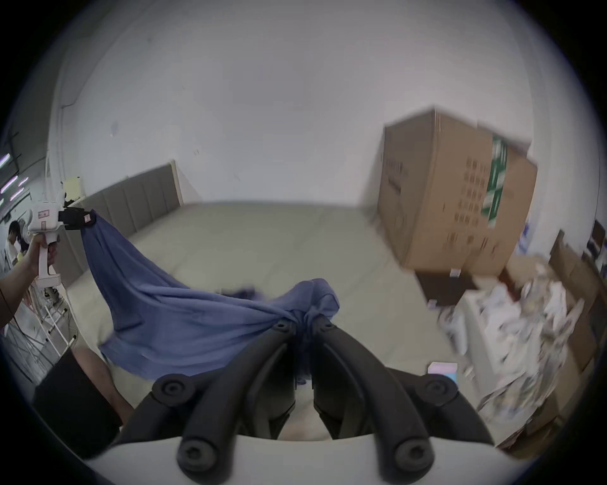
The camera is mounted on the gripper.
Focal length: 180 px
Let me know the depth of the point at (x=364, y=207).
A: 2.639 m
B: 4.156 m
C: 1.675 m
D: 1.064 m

D

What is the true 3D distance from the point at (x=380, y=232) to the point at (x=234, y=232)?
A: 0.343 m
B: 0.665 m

B

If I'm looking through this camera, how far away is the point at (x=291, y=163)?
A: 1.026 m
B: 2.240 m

A

